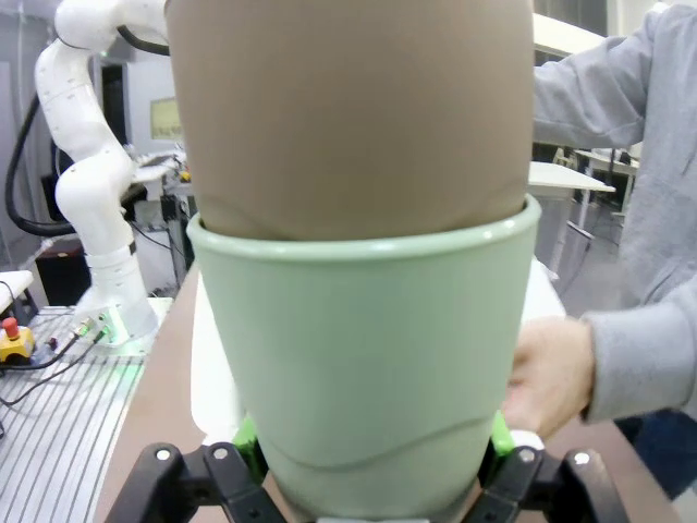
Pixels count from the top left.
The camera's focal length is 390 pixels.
**Question:** What's the spatial distance between the point at (x=274, y=340) and the point at (x=132, y=87)? Give it in meters. Return JSON.
**Answer:** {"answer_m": 6.18}

**Question:** For this image, determine the depth of the point at (x=17, y=265). Give it in meters. Return JSON.
**Answer:** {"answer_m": 3.42}

**Question:** Is it the point at (x=132, y=87) or the point at (x=274, y=340) that's farther from the camera? Return JSON.
**Answer:** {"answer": "point at (x=132, y=87)"}

**Question:** Find which of the point at (x=364, y=292) and the point at (x=618, y=14) lies farther from the camera. Return JSON.
**Answer:** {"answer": "point at (x=618, y=14)"}

**Question:** How distant is the point at (x=364, y=292) from the point at (x=618, y=14)? Give it in meters. Return JSON.
**Answer:** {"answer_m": 8.06}

**Question:** Tell me the distance from the camera to the point at (x=594, y=241). Give it in meters. Return JSON.
**Answer:** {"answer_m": 3.59}

